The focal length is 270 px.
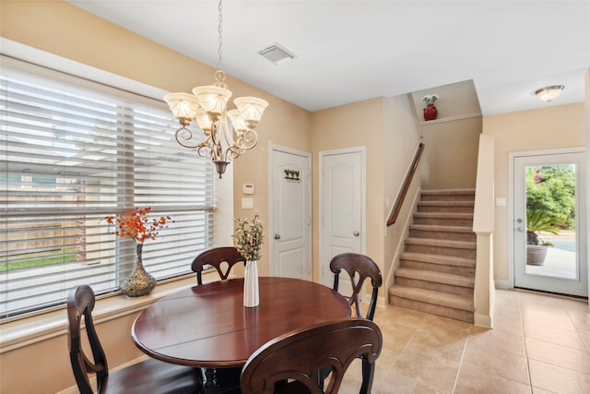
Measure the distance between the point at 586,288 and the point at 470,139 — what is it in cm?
279

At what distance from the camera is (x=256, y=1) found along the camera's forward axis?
5.85ft

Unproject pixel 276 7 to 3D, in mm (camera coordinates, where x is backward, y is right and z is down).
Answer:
(-1842, -127, -1266)

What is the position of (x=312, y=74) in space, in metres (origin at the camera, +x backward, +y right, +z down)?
(-2.84, 0.19, -1.27)

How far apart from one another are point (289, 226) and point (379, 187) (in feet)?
4.12

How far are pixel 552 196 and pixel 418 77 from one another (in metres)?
2.70

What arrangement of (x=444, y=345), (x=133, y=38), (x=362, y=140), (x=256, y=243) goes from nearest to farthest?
(x=256, y=243)
(x=133, y=38)
(x=444, y=345)
(x=362, y=140)

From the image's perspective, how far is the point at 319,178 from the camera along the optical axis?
396 cm

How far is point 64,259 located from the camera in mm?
1942

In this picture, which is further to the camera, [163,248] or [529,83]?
[529,83]

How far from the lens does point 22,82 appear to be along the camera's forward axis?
1779 mm

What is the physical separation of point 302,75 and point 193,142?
132 cm

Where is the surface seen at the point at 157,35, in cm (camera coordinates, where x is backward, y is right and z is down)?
(-216, -108, -127)

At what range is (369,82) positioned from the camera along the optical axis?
120 inches

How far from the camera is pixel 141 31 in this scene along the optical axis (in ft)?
6.93

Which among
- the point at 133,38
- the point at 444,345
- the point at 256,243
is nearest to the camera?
the point at 256,243

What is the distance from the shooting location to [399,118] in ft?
13.2

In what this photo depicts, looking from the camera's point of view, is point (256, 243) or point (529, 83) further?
point (529, 83)

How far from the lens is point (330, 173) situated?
12.8 feet

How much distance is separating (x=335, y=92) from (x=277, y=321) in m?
2.79

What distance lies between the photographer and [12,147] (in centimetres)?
173

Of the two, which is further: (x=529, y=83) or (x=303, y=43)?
(x=529, y=83)

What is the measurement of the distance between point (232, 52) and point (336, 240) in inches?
103
